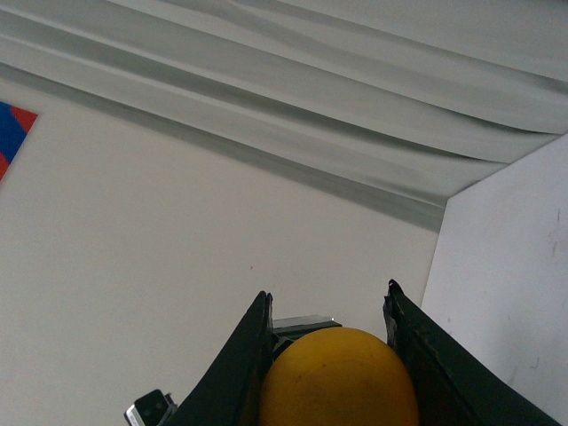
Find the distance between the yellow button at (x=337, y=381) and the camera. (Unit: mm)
Maybe 74 millimeters.

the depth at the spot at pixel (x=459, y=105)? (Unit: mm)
That's 506 millimeters.

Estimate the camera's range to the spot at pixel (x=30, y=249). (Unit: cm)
Roughly 83.1 centimeters.

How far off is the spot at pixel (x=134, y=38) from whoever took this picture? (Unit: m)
Roughly 0.576 meters.

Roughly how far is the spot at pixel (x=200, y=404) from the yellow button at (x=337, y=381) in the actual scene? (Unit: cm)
The distance is about 2.9 centimeters.

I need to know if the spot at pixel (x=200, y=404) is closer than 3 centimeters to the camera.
no

